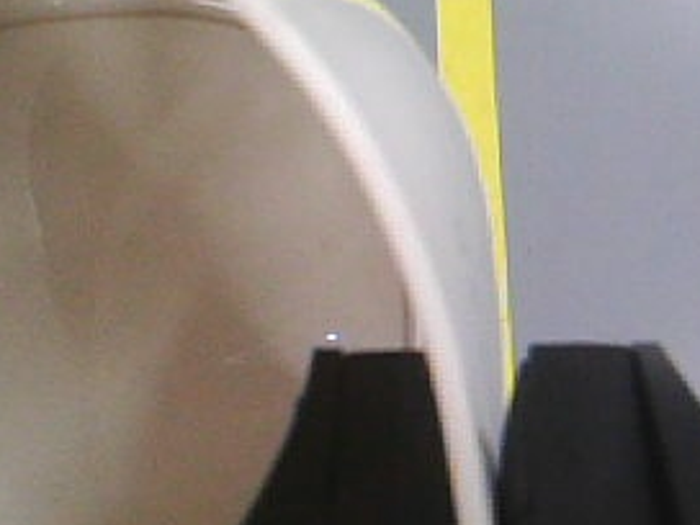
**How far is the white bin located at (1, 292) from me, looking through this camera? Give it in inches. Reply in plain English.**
That's 7.7 in.

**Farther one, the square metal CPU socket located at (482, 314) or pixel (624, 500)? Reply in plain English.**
There isn't a square metal CPU socket in this view.

